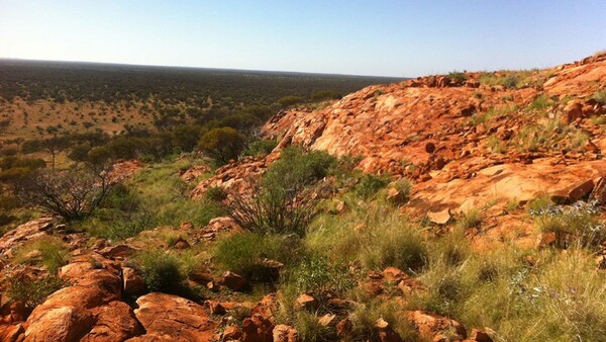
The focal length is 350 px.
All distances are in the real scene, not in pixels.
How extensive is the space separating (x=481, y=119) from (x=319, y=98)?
843 inches

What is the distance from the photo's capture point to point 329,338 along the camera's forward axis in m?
2.91

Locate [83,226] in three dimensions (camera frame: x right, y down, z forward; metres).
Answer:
(-5.56, 1.39, 8.94)

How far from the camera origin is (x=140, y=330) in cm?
295

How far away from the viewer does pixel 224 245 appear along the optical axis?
480cm

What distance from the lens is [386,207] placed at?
618cm

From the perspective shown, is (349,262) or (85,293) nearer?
(85,293)

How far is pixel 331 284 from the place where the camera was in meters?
3.56

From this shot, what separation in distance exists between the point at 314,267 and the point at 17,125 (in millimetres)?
44854

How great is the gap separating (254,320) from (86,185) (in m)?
11.0

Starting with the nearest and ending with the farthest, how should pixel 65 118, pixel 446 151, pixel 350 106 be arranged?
pixel 446 151 < pixel 350 106 < pixel 65 118

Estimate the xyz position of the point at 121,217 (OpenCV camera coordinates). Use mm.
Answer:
(-4985, 1264, 9711)

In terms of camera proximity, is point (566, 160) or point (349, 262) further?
point (566, 160)

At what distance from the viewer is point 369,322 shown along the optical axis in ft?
9.78

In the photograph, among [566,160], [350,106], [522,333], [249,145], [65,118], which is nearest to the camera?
[522,333]

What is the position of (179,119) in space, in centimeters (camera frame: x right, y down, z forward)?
(-1452, -599, 4144)

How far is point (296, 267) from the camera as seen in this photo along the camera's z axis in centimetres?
428

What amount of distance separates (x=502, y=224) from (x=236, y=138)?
15534 millimetres

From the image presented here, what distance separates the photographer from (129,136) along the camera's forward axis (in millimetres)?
31062

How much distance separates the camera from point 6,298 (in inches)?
125

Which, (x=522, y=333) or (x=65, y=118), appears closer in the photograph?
(x=522, y=333)

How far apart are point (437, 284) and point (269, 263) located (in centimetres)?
196

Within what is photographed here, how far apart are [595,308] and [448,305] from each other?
3.50 feet
